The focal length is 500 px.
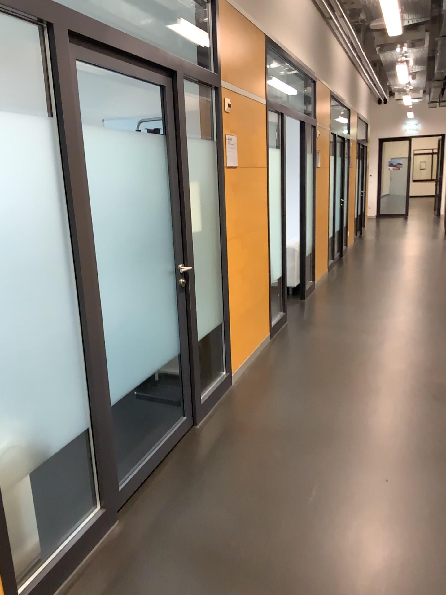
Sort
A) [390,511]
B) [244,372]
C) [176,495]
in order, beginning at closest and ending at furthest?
[390,511] < [176,495] < [244,372]

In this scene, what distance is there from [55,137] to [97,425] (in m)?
1.17

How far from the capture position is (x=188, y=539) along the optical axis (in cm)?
212

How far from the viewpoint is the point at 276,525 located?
2188mm

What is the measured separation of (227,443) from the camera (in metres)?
2.88

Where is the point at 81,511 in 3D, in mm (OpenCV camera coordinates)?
(-655, 1025, 2307)

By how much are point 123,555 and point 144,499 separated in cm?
36

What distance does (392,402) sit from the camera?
10.8 feet

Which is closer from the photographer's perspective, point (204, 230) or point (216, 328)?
point (204, 230)

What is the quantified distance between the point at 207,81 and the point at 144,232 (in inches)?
45.6

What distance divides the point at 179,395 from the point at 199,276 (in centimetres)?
87

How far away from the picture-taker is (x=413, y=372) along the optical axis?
12.3ft

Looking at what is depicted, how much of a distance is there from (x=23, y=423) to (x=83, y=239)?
2.35 ft

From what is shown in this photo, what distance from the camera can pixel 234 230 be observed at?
365 cm

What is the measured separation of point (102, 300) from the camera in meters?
2.16

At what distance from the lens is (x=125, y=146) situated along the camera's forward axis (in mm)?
2275

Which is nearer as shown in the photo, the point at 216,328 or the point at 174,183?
the point at 174,183

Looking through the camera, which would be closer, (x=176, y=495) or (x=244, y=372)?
(x=176, y=495)

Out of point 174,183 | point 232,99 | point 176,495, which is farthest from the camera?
point 232,99

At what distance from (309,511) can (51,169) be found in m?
1.84

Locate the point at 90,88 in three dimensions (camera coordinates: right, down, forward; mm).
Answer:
(-1050, -1619, 3961)

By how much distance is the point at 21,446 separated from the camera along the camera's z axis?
1.73 metres

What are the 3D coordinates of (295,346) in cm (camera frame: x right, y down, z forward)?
(66, 50, 447)
